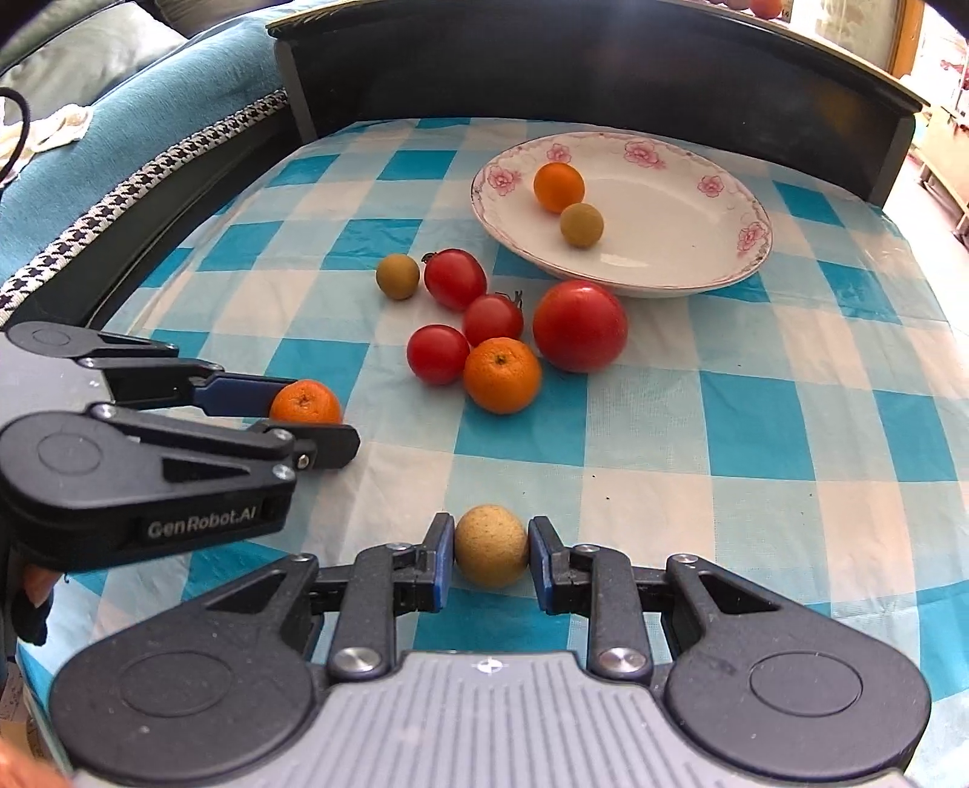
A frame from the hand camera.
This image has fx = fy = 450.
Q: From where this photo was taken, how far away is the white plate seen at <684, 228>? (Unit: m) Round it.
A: 0.25m
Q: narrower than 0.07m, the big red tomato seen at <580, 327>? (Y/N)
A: Y
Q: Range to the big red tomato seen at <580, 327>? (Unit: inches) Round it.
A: 7in
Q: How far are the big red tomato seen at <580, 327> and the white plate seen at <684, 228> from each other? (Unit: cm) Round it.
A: 14cm
